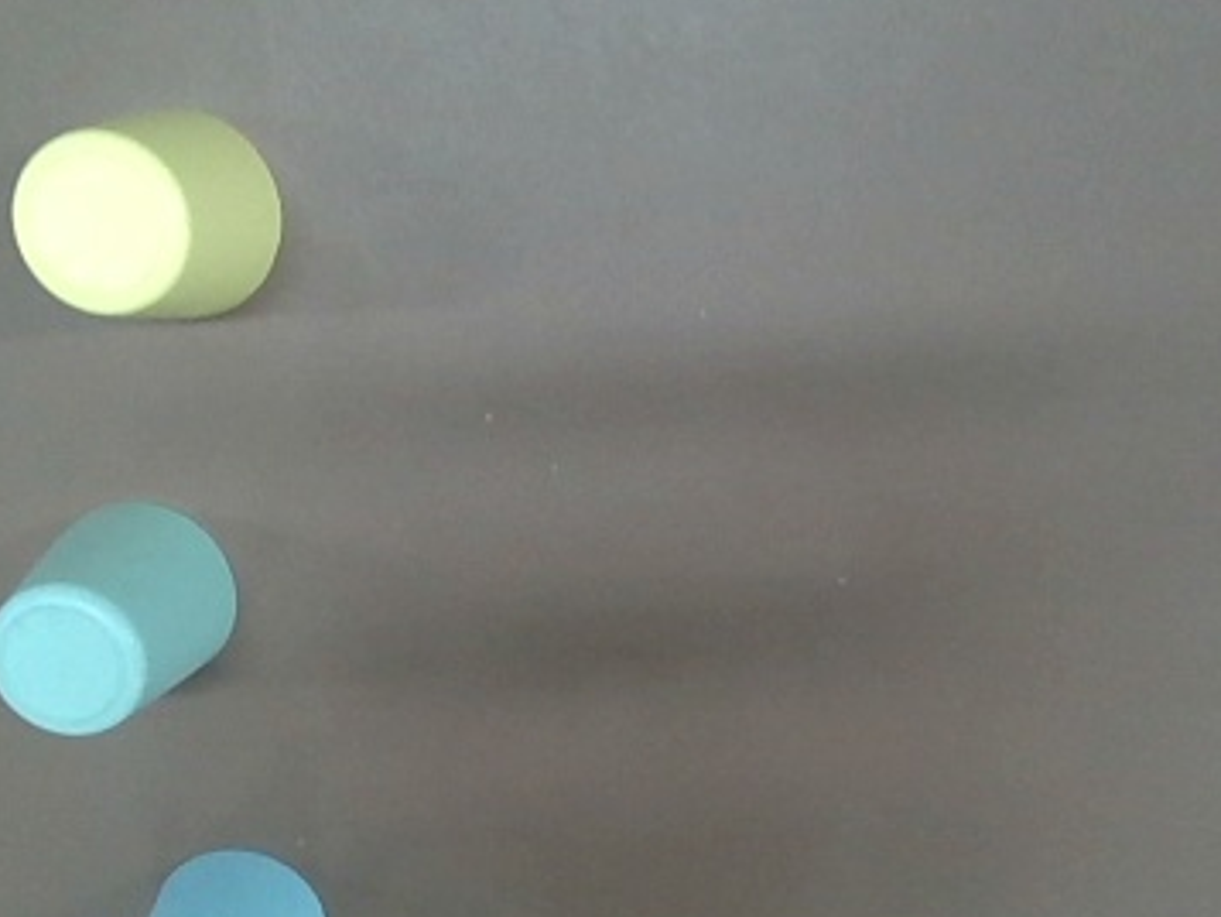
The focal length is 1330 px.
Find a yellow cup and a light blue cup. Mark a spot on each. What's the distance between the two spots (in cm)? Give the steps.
Yellow cup: at (141, 217), depth: about 41.2 cm
Light blue cup: at (128, 603), depth: about 45.9 cm
Difference in the image plane: about 12.3 cm
Depth difference = 45.9 - 41.2 = 4.7 cm
Total distance = sqrt(difference in the image plane^2 + depth difference^2) = sqrt(12.3^2 + 4.7^2) = 13.2 cm
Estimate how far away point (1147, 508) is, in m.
0.521
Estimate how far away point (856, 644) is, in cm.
54.0
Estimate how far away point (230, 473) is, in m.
0.521
